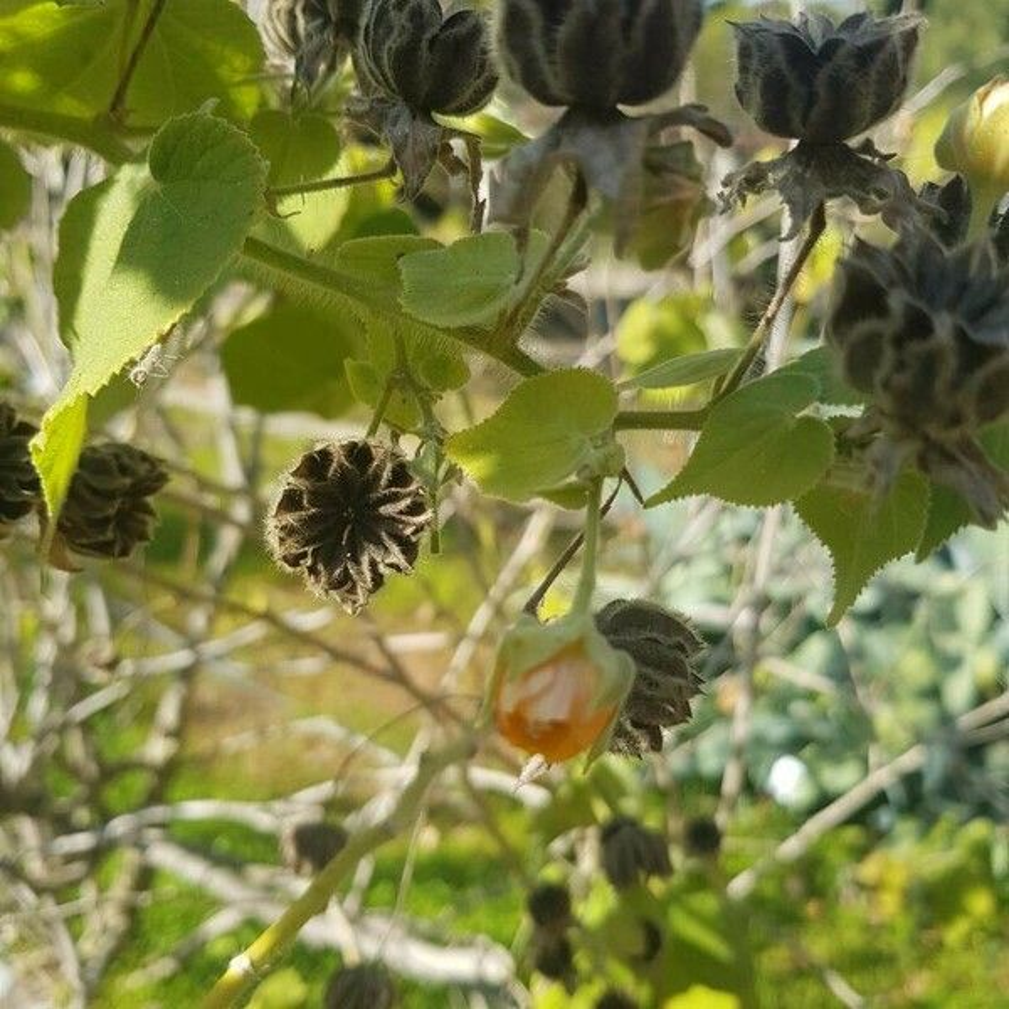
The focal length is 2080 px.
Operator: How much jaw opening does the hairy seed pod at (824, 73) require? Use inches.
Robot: Just about 0.8 inches.
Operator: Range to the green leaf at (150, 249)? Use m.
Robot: Approximately 0.251 meters.
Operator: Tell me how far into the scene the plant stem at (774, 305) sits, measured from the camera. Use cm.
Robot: It's roughly 25.9 centimeters from the lens.
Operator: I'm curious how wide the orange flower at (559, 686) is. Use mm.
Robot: Maybe 17 millimeters.
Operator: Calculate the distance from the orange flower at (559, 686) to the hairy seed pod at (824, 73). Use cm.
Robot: I get 8.1 centimeters.
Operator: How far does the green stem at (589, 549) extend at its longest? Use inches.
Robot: Looks like 0.6 inches.
